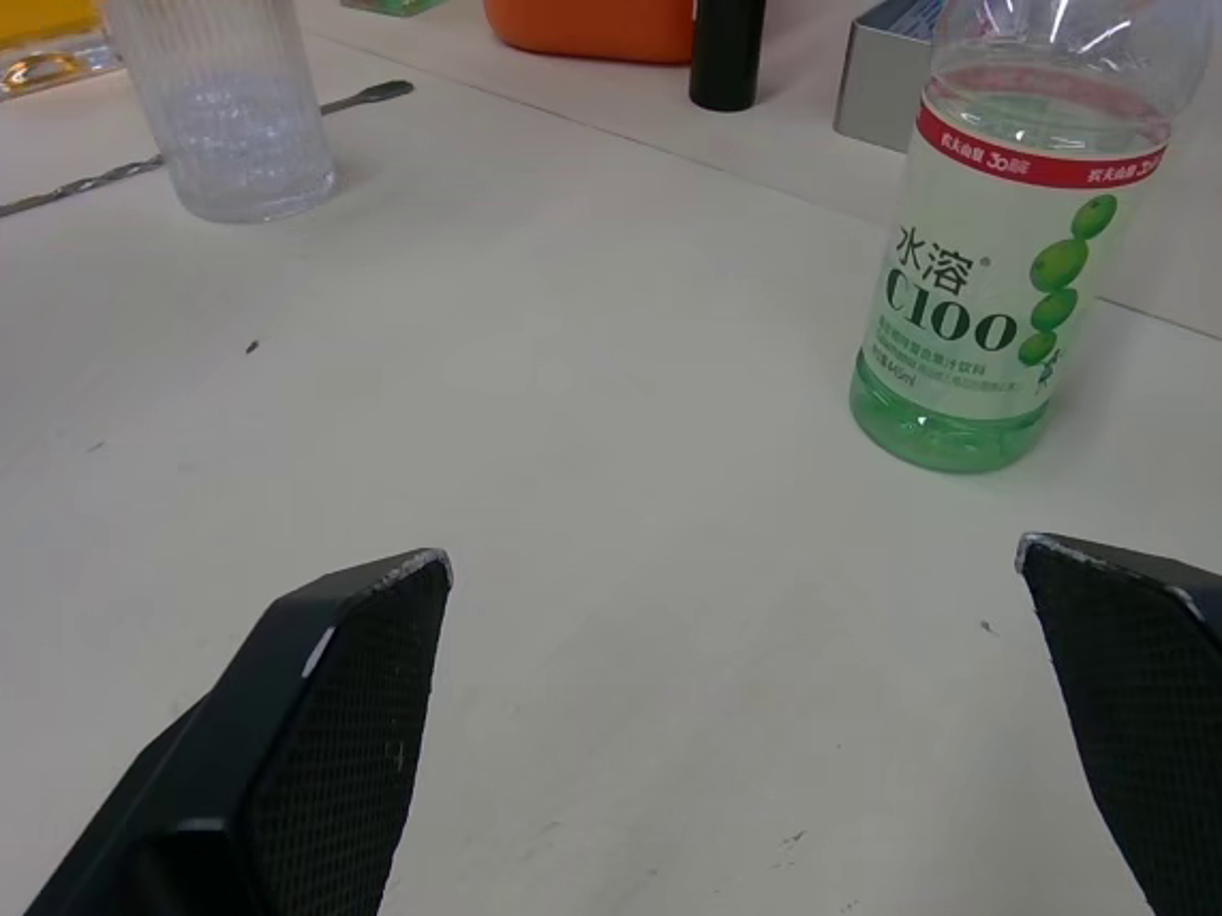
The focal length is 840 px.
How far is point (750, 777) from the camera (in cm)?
19.3
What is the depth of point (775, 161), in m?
0.417
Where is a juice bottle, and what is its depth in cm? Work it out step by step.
Position in the image: (1021, 255)
Endpoints: (900, 194), (1116, 246)
Span in pixels = √((1116 - 900)² + (246 - 194)²) = 222 px
True span ≈ 5.8 cm
Depth = focal length × true span / span in pixels = 840 × 5.8 / 222 = 21.9 cm
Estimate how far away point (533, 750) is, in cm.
19.5
